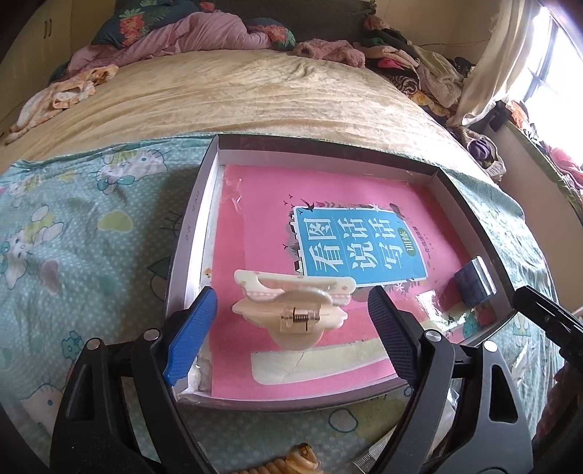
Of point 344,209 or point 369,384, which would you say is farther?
point 344,209

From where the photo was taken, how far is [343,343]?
0.135 metres

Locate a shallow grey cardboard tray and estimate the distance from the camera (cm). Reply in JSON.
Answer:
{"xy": [190, 233], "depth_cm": 13.7}

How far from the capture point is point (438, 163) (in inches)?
14.57

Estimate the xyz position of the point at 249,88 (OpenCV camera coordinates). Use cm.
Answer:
(-9.1, -31.3, 41.2)

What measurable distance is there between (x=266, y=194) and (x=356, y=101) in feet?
1.549

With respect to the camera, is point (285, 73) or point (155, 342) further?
point (285, 73)

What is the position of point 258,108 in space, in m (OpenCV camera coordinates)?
(-0.056, -0.217, 0.347)

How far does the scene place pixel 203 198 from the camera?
0.171 m

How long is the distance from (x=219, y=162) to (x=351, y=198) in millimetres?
146

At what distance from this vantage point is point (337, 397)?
0.085 meters

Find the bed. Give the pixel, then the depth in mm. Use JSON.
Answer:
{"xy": [255, 91], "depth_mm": 403}

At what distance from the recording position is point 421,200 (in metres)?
0.259

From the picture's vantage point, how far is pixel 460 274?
173 mm

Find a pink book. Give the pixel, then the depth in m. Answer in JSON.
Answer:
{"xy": [262, 218], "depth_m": 0.192}

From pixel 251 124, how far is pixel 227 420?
33.6 centimetres

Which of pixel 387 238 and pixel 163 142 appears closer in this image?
pixel 387 238

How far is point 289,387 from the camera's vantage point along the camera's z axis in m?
0.111

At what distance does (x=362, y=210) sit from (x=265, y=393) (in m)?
0.184

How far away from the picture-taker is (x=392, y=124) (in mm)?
451
